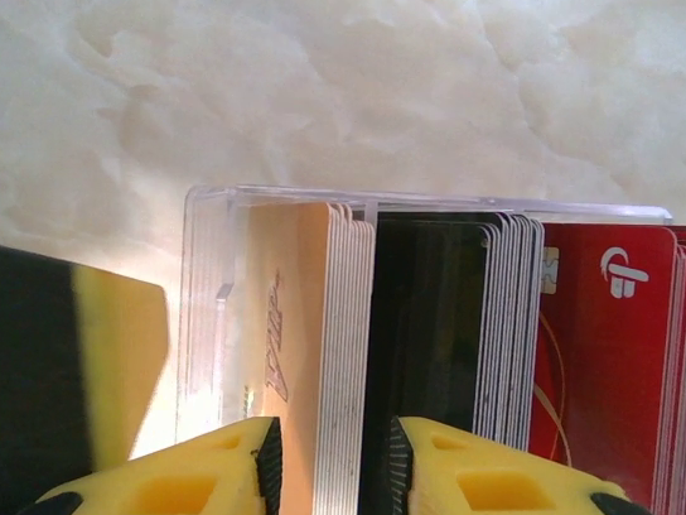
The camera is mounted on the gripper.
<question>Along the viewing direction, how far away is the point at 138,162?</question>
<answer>6.2 in</answer>
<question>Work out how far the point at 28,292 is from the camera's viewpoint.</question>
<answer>2.4 in</answer>
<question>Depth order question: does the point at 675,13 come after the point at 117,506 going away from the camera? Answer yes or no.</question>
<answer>yes</answer>
